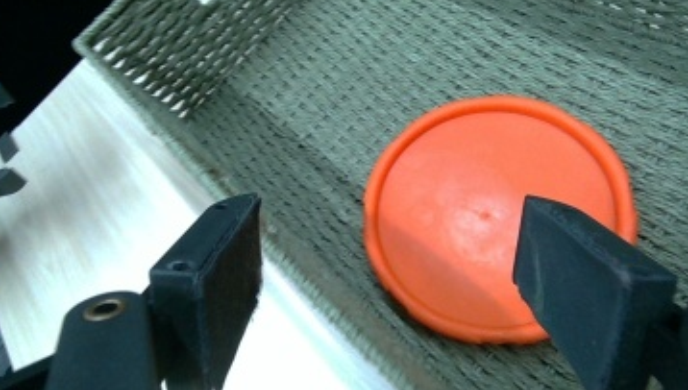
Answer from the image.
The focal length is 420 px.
### How far into the scene is the spot at pixel <685, 95>, counting from the camera (metres)?
0.244

### The spot at pixel <308, 285> further away than the spot at pixel <604, 289>? Write 1 for yes and 0 for no.
1

### From this vantage point, how far off is the spot at pixel <341, 158> (metres)?
0.315

### Calculate the distance from the spot at pixel <308, 285> to the spot at pixel <604, 289>. (Unit: metres)
0.111

### I'd like the distance from the camera to the spot at pixel <644, 87>. (Unit: metres)
0.254

### So how far is the spot at pixel <685, 95> from the spot at pixel <198, 104> (metres)?
0.365

### How far into the scene is the spot at pixel <198, 104>, counting from the camera (metres)?
0.384

